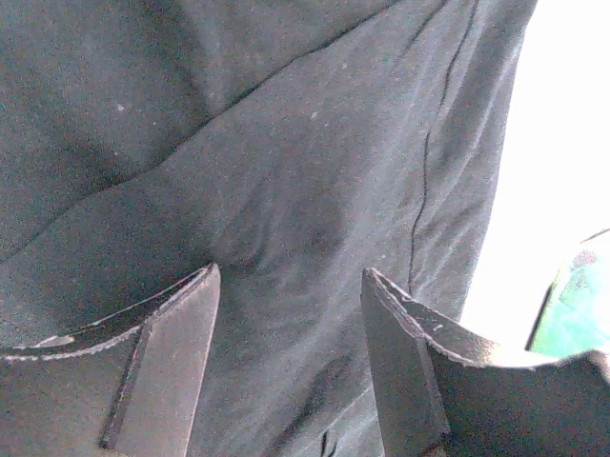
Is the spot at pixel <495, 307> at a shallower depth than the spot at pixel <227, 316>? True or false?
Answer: False
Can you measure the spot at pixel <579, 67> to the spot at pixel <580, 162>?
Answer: About 11.1 centimeters.
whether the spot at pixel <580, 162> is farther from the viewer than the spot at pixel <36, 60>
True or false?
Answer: True
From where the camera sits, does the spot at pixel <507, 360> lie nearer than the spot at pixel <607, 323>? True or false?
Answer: True
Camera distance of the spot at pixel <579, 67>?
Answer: I'd say 28.7 centimeters.
